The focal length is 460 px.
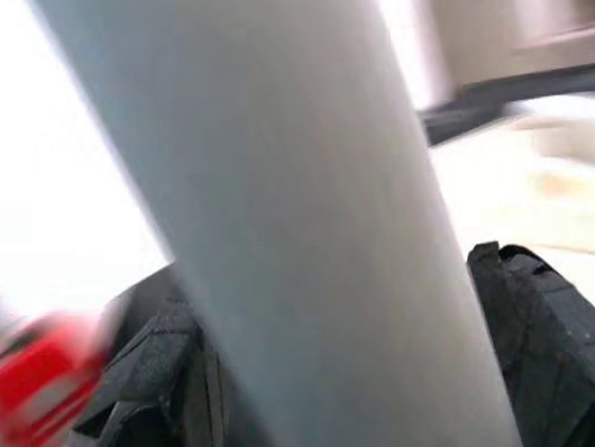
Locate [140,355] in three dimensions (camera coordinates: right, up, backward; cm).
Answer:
(-2.3, -1.9, -6.8)

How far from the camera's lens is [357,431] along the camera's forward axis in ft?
0.196

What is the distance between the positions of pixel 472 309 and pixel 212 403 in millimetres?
42

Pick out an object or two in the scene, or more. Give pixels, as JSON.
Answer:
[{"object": "pale tube", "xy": [296, 226]}]

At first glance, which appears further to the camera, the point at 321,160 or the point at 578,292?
the point at 578,292

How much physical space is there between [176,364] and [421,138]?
0.151 ft

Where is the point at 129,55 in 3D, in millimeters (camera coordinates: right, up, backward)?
(-18, 18, -49)

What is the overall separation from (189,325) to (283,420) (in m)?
0.021

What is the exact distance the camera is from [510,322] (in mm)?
75

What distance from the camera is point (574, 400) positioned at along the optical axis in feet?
0.197

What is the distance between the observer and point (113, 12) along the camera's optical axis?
47mm

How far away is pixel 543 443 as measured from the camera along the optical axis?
2.60 inches

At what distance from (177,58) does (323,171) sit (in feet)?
0.063

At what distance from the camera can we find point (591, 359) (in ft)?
0.197

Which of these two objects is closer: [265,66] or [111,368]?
[265,66]

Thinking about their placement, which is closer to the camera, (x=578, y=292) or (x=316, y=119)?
(x=316, y=119)

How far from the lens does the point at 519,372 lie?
7.1cm

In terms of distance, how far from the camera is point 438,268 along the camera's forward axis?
0.183 ft
